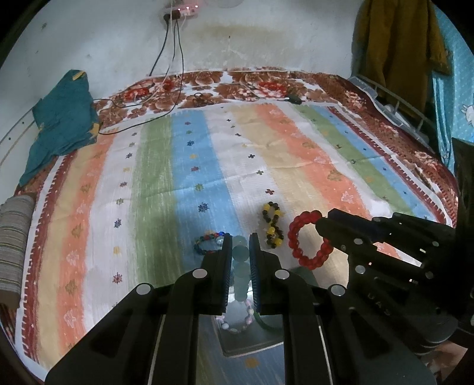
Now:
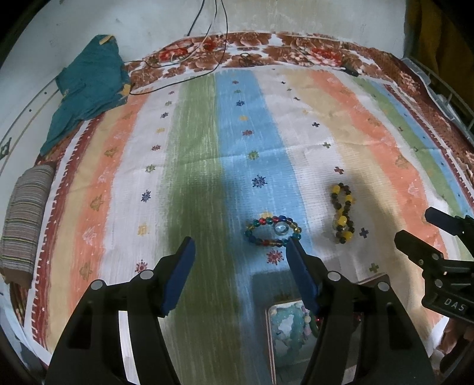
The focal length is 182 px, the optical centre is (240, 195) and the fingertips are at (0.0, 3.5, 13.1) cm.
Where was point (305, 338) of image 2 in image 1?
[247, 326]
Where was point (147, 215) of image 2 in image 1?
[119, 239]
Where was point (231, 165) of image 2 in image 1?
[182, 197]
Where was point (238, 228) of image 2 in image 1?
[189, 244]
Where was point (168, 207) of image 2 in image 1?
[135, 232]
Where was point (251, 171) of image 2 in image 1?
[198, 200]
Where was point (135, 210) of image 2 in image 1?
[109, 235]
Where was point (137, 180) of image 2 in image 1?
[110, 212]
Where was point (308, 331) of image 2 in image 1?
[250, 320]
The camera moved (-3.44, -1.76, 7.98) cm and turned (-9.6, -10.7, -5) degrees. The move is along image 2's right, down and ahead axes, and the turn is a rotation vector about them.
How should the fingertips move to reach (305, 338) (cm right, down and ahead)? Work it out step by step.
In image 1: (247, 326)
Lens distortion: too large to triangulate
Depth ≈ 15.8 cm
Right of the camera ≈ 7.9 cm
Down from the camera ≈ 17.3 cm
Offset = (right, down, depth) − fingertips = (7.9, 17.3, 15.8) − (0.0, 3.5, 13.1) = (7.9, 13.8, 2.7) cm
Between the fingers? no
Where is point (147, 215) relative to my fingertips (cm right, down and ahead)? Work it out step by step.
In image 1: (119, 239)
Lens distortion: too large to triangulate
Depth ≈ 26.0 cm
Right of the camera ≈ -14.6 cm
Down from the camera ≈ 3.2 cm
Offset = (right, down, depth) − fingertips = (-14.6, 3.2, 26.0) − (0.0, 3.5, 13.1) = (-14.6, -0.3, 12.9) cm
Between the fingers? no
